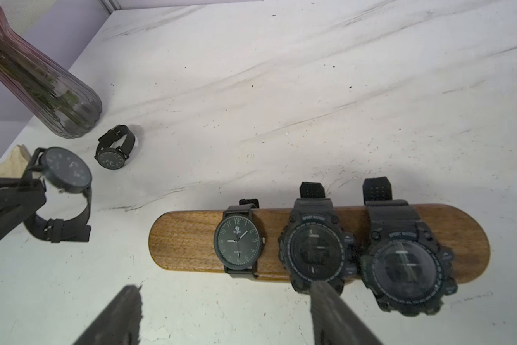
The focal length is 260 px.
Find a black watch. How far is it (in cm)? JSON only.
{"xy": [111, 158], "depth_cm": 40.4}
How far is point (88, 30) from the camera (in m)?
0.705
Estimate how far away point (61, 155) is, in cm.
21.0
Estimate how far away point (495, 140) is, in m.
0.269
